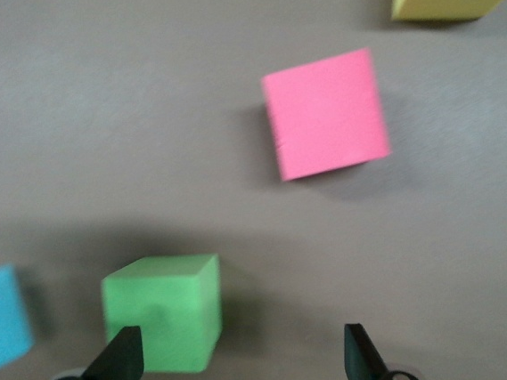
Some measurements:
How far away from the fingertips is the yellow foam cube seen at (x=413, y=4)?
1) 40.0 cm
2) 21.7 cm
2)
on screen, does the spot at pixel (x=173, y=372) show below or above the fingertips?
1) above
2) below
2)
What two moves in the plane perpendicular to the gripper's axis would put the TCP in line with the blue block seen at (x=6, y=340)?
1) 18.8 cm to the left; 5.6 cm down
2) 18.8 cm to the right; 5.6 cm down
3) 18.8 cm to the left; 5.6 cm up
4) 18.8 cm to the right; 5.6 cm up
1)
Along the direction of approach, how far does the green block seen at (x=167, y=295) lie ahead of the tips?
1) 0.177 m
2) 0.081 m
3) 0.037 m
3)
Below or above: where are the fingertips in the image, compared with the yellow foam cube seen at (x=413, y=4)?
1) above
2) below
2)
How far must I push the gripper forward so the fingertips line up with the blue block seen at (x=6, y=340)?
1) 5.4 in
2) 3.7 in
2)
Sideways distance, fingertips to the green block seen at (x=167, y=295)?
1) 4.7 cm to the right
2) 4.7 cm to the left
2)
